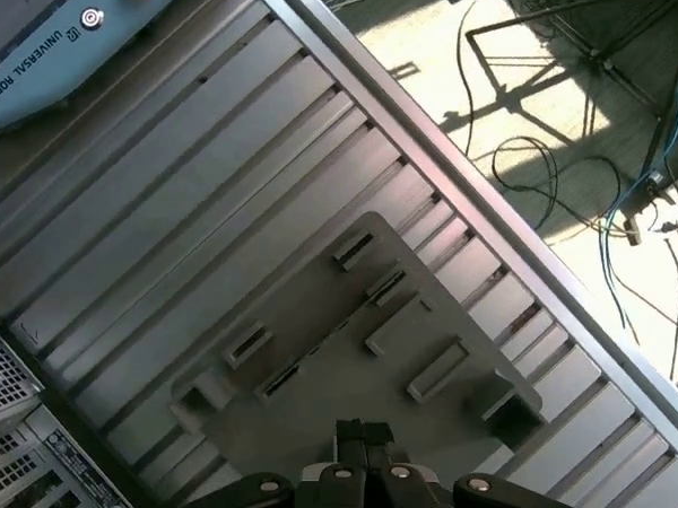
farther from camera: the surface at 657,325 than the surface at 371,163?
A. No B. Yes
B
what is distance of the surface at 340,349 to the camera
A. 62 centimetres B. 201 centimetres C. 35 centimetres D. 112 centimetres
C
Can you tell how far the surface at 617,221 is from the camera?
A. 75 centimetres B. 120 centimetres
B
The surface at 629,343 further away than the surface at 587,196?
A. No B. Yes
A
